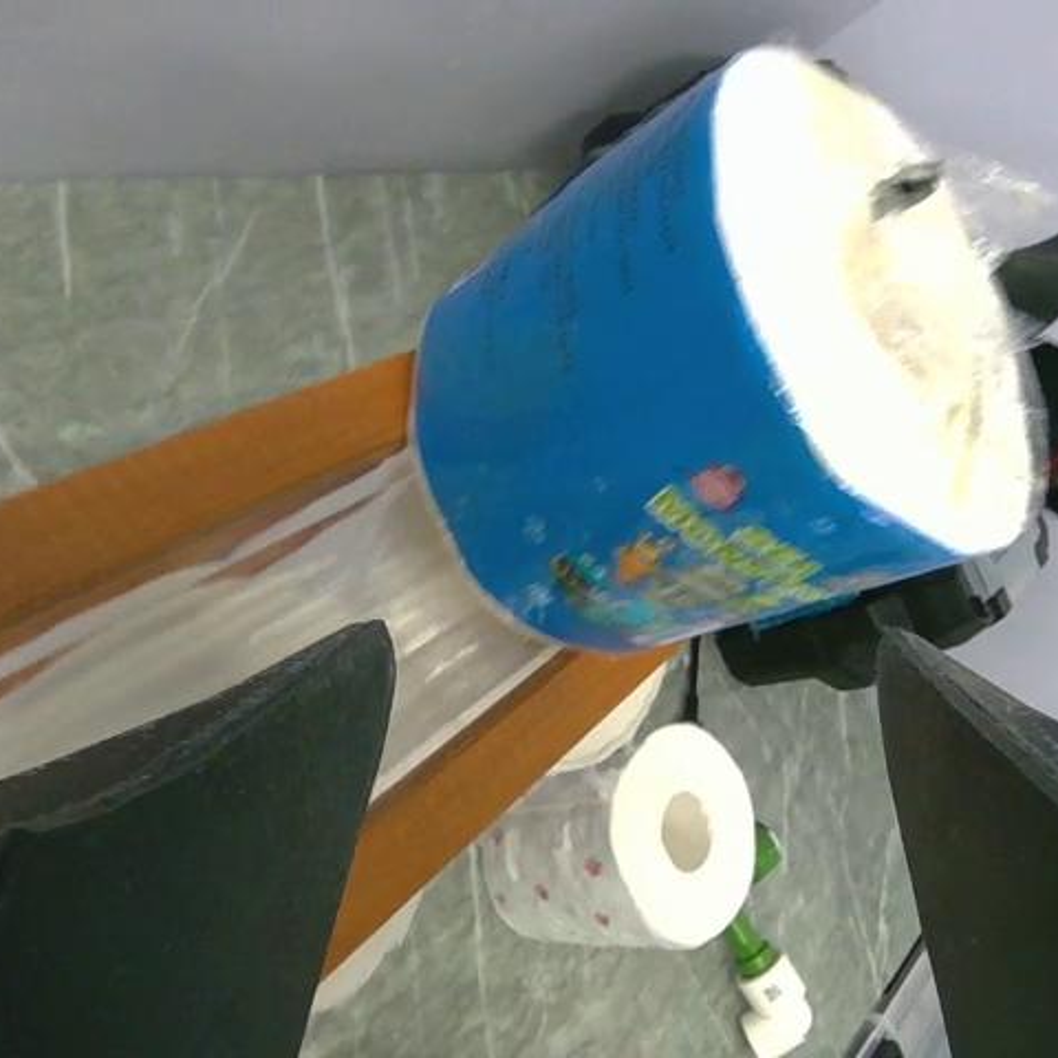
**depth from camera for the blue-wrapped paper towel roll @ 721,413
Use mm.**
Estimated at 164mm.

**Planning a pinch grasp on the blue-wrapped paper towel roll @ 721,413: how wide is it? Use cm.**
It measures about 13.6cm.

